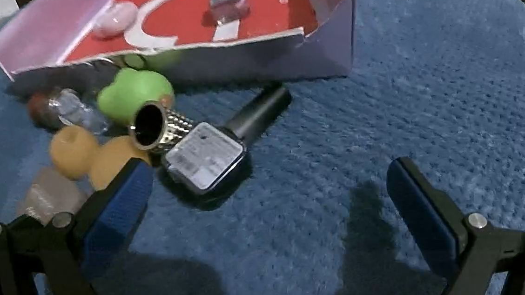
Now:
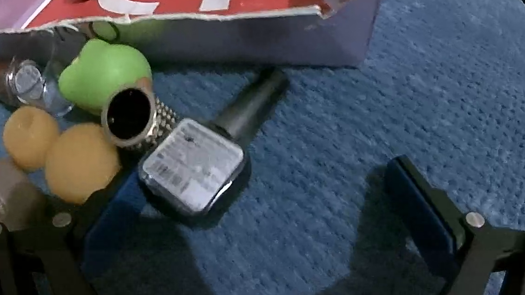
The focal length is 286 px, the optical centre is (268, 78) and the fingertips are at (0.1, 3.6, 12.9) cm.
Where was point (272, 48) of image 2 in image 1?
[273, 66]
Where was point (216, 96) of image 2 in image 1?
[228, 108]
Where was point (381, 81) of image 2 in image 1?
[368, 85]
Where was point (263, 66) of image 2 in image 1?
[267, 82]
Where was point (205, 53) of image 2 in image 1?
[218, 75]
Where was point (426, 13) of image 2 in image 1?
[413, 21]
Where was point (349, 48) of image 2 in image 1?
[337, 60]
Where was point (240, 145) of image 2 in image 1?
[243, 142]
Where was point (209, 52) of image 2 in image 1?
[221, 74]
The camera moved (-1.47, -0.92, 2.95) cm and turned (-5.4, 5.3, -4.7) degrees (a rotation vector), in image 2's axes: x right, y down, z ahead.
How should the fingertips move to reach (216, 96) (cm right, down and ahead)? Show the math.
Same point in image 1: (228, 108)
Lens distortion: small
With the camera's turn undone = (228, 108) rotated by (5.4, -5.3, 4.7) degrees = (200, 77)
Parallax in y = 77 - 96 = -19 px
Pixels from centre = 77 - 78 = -1 px
Depth = (focal length × move down - pixels from centre × move ahead) / parallax = (286 × (-0.92) - (-1) × 2.95) / (-19) = (-263.12 - (-2.95)) / (-19) = -260.17 / (-19) = 13.7 cm
Right of the camera = (x - centre x) × depth / focal length = (216 - 268) × 13.7 / 286 = -2.5 cm
Down from the camera = (y - centre y) × depth / focal length = (96 - 78) × 13.7 / 286 = 0.9 cm
From the fingertips = (right, down, depth) - fingertips = (-2.5, 0.9, 13.7) - (0.1, 3.6, 12.9) = (-2.6, -2.7, 0.8) cm
Between the fingers? no
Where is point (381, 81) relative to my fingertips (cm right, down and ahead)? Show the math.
Same point in image 1: (368, 85)
Lens distortion: small
With the camera's turn undone = (368, 85) rotated by (5.4, -5.3, 4.7) degrees = (339, 65)
Parallax in x = 339 - 381 = -42 px
Pixels from centre = 339 - 268 = 71 px
Depth = (focal length × move right - pixels from centre × move ahead) / parallax = (286 × (-1.47) - 71 × 2.95) / (-42) = (-420.42 - 209.45) / (-42) = -629.87 / (-42) = 15.0 cm
Right of the camera ≈ 6.3 cm
Down from the camera ≈ 0.1 cm
From the fingertips = (right, down, depth) - fingertips = (6.3, 0.1, 15.0) - (0.1, 3.6, 12.9) = (6.2, -3.5, 2.1) cm
Between the fingers? no
